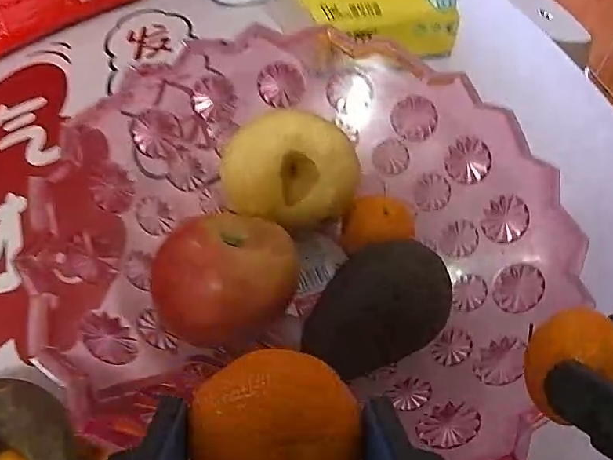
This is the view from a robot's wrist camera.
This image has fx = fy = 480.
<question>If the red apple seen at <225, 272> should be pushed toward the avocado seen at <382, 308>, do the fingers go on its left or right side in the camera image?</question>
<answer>left</answer>
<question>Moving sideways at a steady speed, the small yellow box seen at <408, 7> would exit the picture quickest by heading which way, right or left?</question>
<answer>right</answer>
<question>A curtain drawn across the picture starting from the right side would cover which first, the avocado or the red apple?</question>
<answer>the avocado</answer>
